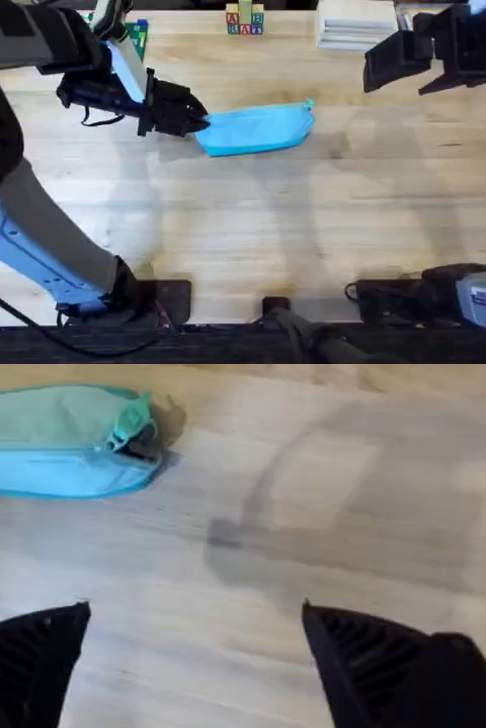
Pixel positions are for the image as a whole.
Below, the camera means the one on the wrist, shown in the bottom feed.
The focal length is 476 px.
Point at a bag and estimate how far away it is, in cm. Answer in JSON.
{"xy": [18, 442], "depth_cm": 32.3}
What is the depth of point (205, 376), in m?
0.371
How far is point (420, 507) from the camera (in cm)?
35.7
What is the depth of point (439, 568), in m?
0.364
